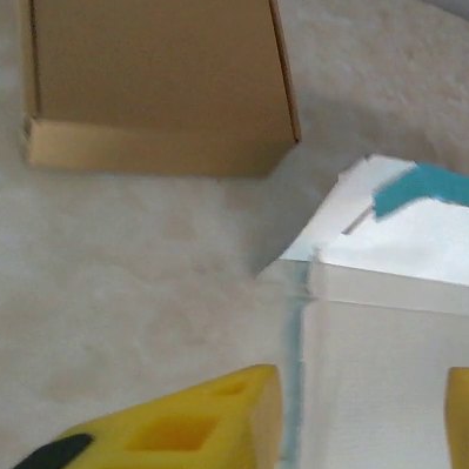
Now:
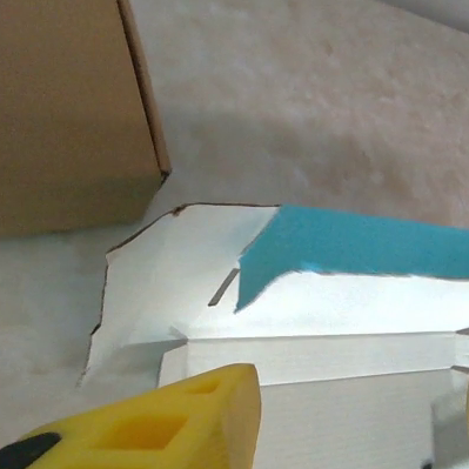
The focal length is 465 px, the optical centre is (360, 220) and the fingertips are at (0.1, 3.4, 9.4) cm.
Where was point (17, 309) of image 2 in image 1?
[189, 227]
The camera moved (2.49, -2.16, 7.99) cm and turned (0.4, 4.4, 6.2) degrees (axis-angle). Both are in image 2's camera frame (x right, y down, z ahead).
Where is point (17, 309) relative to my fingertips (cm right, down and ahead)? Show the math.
Same point in image 1: (189, 227)
Lens distortion: small
Without the rotation = (189, 227) rotated by (-0.4, -4.4, -6.2) degrees = (149, 252)
Parallax in x = 149 - 17 = 132 px
Pixels from centre = 149 - 360 = -211 px
Depth = (focal length * move right - pixels from centre * move ahead) / parallax = (465 * 2.49 - (-211) * 7.99) / 132 = (1157.85 - (-1685.89)) / 132 = 2843.74 / 132 = 21.5 cm
Right of the camera ≈ -16.1 cm
Down from the camera ≈ 4.2 cm
From the fingertips = (right, down, depth) - fingertips = (-16.1, 4.2, 21.5) - (0.1, 3.4, 9.4) = (-16.2, 0.8, 12.1) cm
Between the fingers? no
